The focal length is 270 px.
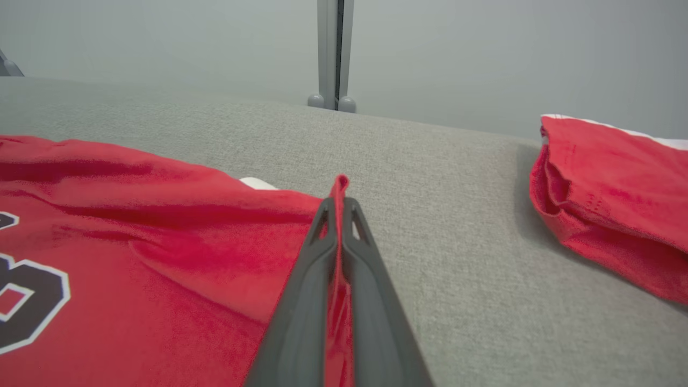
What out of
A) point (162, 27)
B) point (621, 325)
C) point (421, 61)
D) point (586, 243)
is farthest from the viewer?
point (162, 27)

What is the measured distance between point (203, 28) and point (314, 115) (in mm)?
432

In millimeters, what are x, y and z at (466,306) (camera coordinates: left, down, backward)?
(-66, 61, -138)

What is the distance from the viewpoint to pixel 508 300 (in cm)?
14.2

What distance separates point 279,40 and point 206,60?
18.9cm

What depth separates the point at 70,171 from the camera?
0.151m

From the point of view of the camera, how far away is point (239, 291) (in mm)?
125

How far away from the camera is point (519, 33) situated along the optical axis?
0.439 metres

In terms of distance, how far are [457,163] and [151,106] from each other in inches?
12.76

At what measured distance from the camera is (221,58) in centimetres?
57.4

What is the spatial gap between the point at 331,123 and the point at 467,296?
0.205m

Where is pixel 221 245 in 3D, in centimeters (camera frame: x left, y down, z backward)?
(6.4, 3.0, -14.0)

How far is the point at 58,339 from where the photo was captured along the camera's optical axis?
0.111 m

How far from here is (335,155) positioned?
229 millimetres

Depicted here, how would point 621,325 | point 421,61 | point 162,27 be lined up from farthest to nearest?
point 162,27, point 421,61, point 621,325

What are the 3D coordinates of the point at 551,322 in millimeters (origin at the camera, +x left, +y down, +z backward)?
(-111, 70, -135)

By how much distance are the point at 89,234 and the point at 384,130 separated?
24.8 cm

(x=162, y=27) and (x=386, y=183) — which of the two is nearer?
(x=386, y=183)

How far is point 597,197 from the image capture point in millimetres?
146

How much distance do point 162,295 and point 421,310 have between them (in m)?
0.131

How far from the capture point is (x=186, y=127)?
0.251 meters

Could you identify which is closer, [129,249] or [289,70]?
[129,249]
